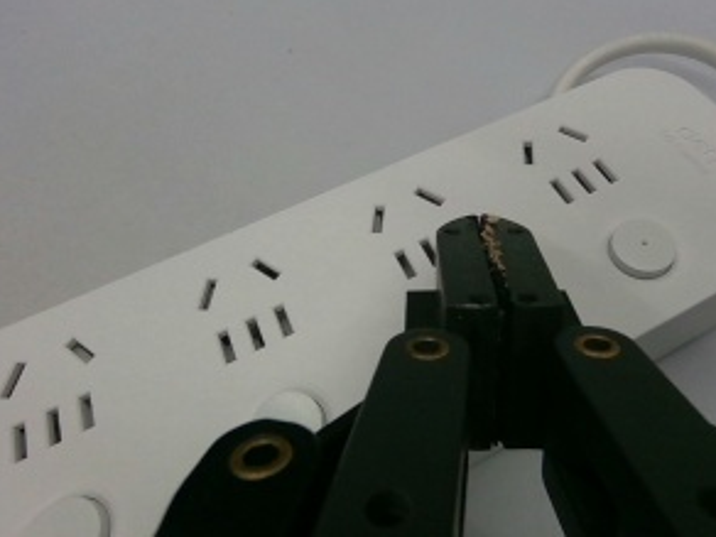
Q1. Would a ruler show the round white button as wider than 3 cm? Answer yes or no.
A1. no

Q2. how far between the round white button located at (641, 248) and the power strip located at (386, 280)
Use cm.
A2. around 5.7 cm

